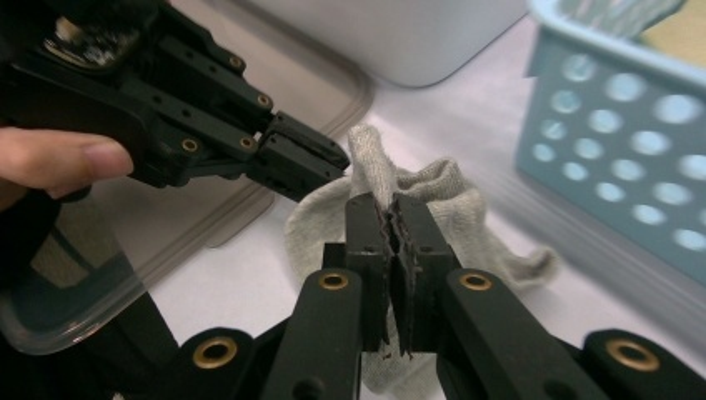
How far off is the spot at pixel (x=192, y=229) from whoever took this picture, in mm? 188
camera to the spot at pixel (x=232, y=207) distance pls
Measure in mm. 192
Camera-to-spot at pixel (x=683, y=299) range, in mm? 139
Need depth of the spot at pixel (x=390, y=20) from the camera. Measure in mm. 185
